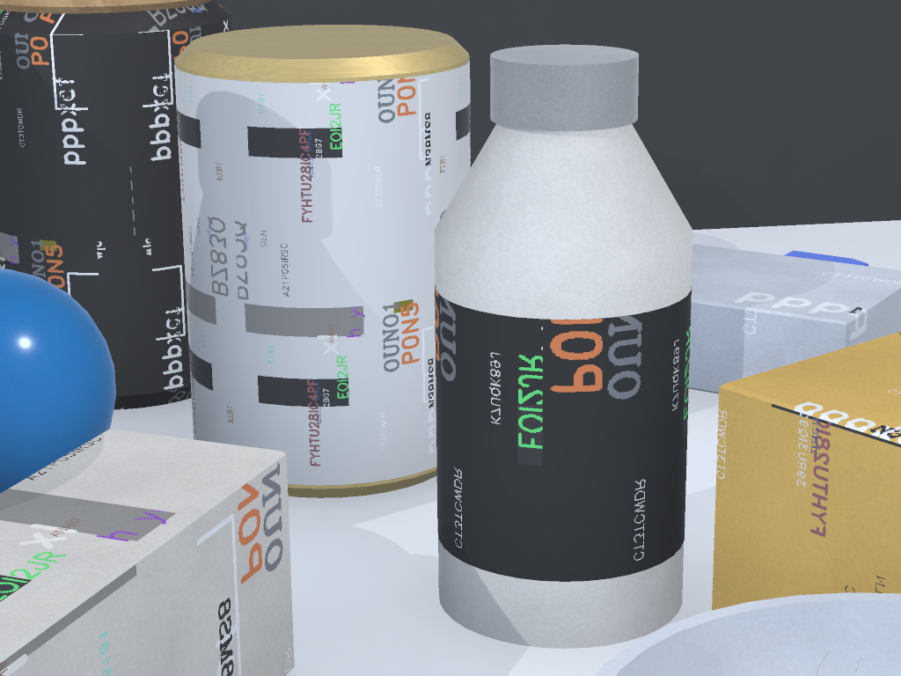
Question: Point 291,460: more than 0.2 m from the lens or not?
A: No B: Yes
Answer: B

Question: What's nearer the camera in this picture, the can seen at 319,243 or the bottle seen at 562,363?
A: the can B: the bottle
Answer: B

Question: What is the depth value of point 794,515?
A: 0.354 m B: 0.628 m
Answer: A

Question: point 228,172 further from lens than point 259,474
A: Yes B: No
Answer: A

